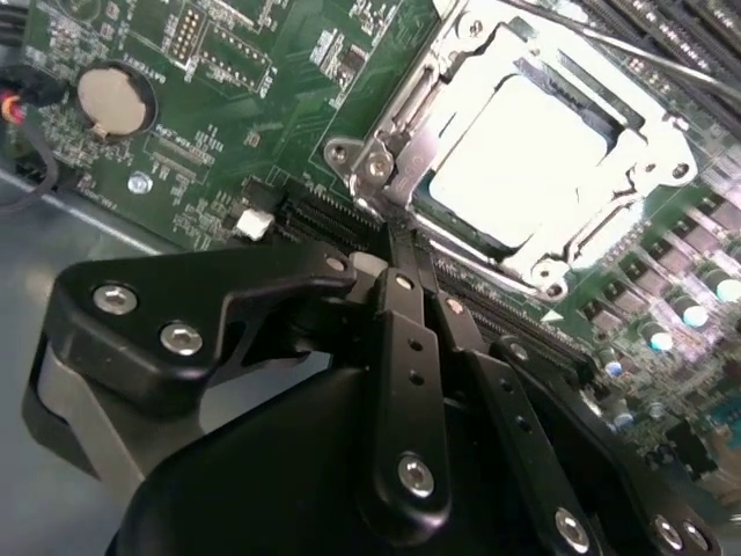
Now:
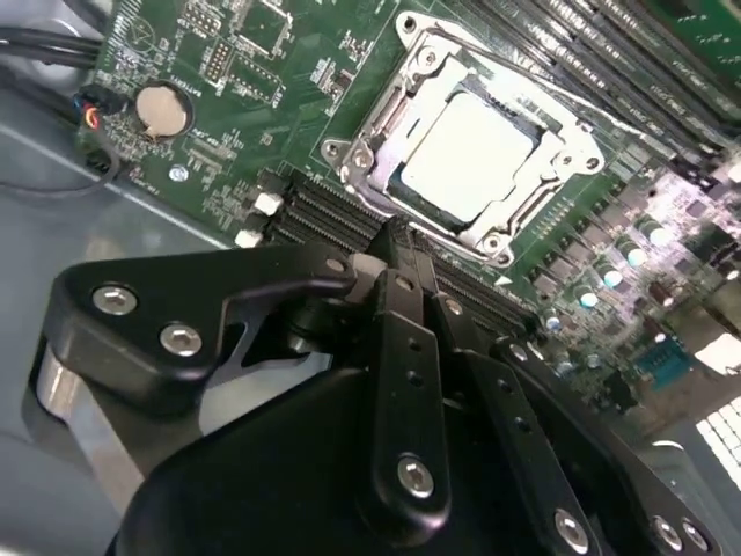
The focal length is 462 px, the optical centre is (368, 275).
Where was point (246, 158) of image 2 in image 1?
[226, 163]
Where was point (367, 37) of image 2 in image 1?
[387, 1]
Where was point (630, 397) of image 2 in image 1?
[706, 458]
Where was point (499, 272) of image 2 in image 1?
[548, 306]
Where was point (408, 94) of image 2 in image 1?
[441, 78]
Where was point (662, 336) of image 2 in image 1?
out of view
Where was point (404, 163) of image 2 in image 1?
[434, 171]
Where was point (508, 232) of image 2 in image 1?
[564, 258]
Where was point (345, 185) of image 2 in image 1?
[355, 199]
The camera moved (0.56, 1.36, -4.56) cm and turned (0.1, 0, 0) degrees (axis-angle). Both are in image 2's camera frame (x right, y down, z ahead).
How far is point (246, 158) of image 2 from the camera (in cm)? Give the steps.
Match in image 1: (226, 163)
Lens distortion: small
Without the rotation = (226, 163) rotated by (-0.1, 0, 0) degrees = (226, 164)
Parallax in x = 226 − 246 = -20 px
Pixels from centre = 226 − 368 = -142 px
Depth = (focal length × move right − pixels from centre × move ahead) ÷ parallax = (462 × 0.56 − (-142) × (-4.56)) ÷ (-20) = (258.72 − 647.52) ÷ (-20) = -388.8 ÷ (-20) = 19.4 cm
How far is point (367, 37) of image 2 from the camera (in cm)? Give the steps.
Match in image 1: (387, 1)
Lens distortion: small
Without the rotation = (387, 1) rotated by (-0.1, 0, 0) degrees = (387, 2)
Parallax in y = 2 − 37 = -35 px
Pixels from centre = 2 − 275 = -273 px
Depth = (focal length × move down − pixels from centre × move ahead) ÷ parallax = (462 × 1.36 − (-273) × (-4.56)) ÷ (-35) = (628.32 − 1244.88) ÷ (-35) = -616.56 ÷ (-35) = 17.6 cm
